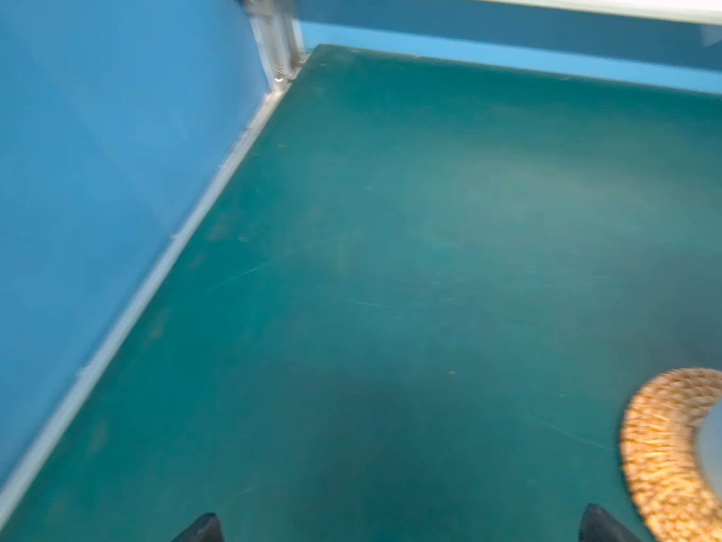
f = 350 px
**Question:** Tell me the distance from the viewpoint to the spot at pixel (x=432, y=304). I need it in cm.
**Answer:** The depth is 21.4 centimetres.

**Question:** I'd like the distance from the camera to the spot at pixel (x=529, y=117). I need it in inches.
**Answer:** It's roughly 11.7 inches from the lens.

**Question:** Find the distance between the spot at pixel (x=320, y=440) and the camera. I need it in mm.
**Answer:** Depth: 181 millimetres.

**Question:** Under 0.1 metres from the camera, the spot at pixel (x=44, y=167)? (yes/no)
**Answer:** No.

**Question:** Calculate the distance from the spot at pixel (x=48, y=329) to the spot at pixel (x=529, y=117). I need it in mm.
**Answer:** Best guess: 364 millimetres.

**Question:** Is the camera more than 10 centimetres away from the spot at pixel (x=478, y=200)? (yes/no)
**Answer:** Yes.

